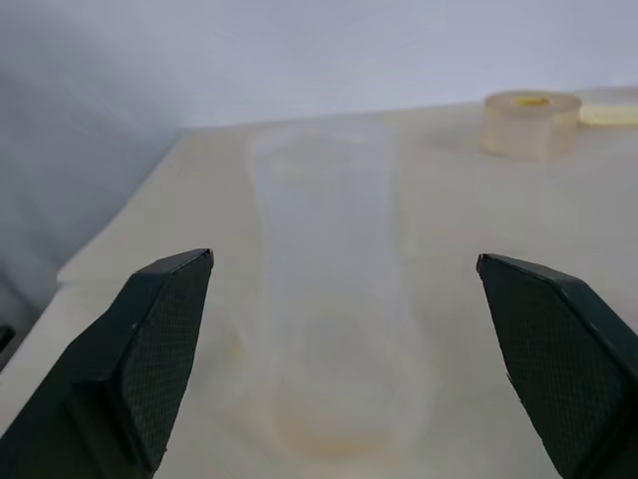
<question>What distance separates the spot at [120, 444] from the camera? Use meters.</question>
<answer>It's roughly 0.06 m from the lens.</answer>
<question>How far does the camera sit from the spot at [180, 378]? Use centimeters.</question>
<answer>Looks like 8 cm.</answer>
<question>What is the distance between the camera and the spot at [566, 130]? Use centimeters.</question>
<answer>About 40 cm from the camera.</answer>
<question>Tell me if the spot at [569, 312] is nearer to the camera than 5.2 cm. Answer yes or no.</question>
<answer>No</answer>
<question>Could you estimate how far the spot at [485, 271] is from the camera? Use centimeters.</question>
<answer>Approximately 10 cm.</answer>
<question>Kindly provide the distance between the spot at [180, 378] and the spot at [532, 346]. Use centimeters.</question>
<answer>About 7 cm apart.</answer>
